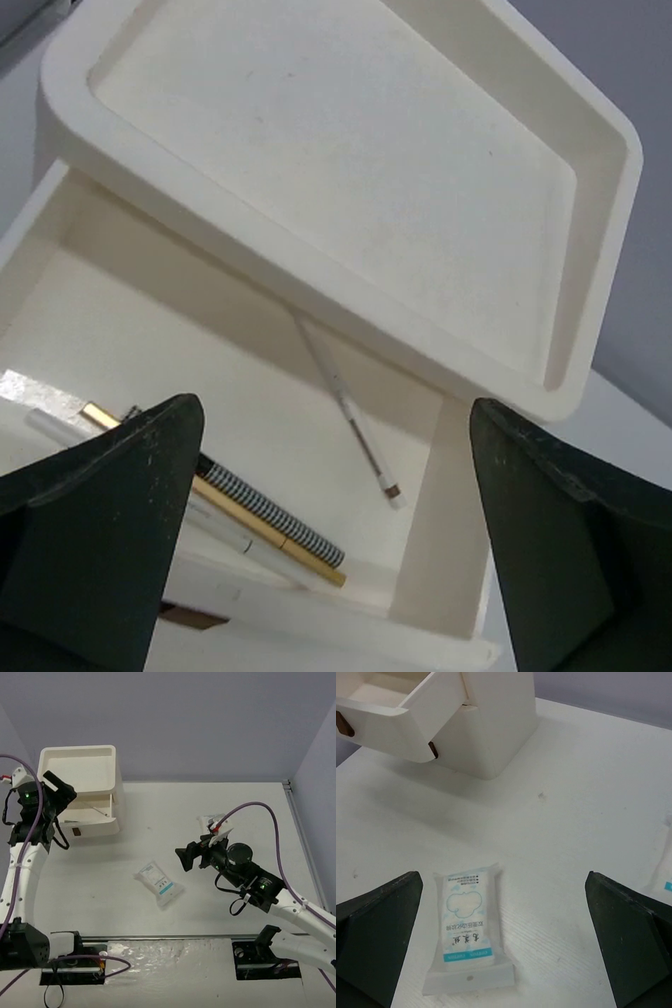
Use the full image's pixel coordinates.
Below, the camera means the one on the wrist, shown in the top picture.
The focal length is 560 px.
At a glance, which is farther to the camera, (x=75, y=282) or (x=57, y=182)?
(x=75, y=282)

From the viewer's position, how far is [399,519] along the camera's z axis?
0.31 m

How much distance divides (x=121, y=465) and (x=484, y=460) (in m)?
0.08

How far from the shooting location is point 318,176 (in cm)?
24.6

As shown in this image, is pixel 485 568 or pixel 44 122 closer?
pixel 44 122

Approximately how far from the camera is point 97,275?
266 millimetres

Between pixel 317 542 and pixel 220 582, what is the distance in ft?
0.30

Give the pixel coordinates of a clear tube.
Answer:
(221, 526)

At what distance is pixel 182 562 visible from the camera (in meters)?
0.19

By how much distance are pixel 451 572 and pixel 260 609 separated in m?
0.11

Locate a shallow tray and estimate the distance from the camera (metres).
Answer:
(334, 152), 0.255 metres

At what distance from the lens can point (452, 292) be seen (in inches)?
10.46

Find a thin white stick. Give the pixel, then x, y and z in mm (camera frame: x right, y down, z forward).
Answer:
(351, 421), at (9, 47, 308)

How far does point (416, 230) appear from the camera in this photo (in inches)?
10.46

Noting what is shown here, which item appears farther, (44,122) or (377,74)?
(377,74)

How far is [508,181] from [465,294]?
0.275 feet

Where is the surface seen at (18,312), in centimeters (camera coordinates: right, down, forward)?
(-13.9, -1.0, 24.5)

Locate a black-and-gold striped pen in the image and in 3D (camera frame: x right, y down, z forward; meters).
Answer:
(264, 513), at (-0.035, 0.086, 0.268)

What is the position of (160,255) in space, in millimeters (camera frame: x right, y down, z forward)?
(-88, -40, 281)

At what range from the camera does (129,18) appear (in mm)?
205

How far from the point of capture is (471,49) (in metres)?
0.30
